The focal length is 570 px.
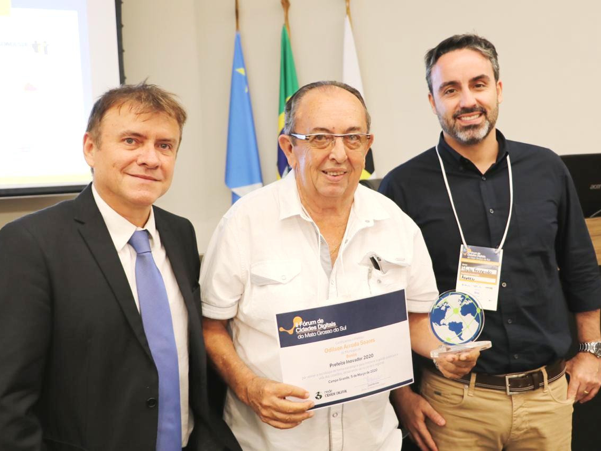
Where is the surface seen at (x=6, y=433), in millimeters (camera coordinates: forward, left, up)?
(1179, 599, -425)

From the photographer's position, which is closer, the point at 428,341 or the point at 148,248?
the point at 148,248

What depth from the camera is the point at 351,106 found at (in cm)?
156

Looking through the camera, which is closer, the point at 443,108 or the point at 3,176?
the point at 443,108

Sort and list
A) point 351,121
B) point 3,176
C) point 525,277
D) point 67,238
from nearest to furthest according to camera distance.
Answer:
point 67,238, point 351,121, point 525,277, point 3,176

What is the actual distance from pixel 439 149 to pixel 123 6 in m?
2.72

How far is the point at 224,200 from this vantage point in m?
4.24

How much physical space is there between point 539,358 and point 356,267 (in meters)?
0.73

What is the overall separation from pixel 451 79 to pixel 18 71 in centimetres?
258

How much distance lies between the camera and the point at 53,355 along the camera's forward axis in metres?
1.27

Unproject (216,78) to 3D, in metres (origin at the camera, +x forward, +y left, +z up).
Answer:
(4.16, 0.61, 1.06)

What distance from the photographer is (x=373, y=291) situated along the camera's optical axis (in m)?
1.54

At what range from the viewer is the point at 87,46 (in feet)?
11.3

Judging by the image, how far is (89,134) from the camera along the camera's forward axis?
141 centimetres

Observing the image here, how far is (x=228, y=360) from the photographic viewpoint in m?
1.50

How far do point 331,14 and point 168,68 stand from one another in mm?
1302

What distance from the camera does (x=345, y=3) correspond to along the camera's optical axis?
4327 millimetres

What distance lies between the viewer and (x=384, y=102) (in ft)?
14.6

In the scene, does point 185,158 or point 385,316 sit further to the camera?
point 185,158

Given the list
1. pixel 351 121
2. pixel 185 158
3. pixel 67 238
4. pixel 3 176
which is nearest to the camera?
pixel 67 238

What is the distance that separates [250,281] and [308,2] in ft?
10.8

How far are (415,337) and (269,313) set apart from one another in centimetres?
51

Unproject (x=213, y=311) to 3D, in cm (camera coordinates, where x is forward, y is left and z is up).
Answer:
(152, 23, -23)
